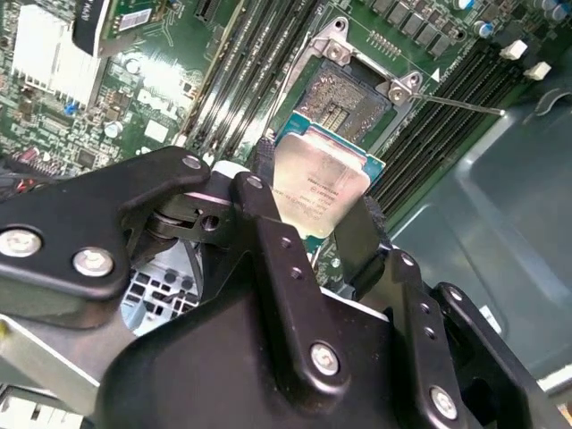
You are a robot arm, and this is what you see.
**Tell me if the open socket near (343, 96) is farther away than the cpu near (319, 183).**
Yes.

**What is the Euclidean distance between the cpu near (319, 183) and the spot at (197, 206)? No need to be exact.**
6 cm.

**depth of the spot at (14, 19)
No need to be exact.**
20 cm.

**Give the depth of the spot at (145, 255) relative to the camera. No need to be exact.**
10 cm.

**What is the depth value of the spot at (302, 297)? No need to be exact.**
7 cm.

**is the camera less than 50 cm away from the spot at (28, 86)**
Yes.

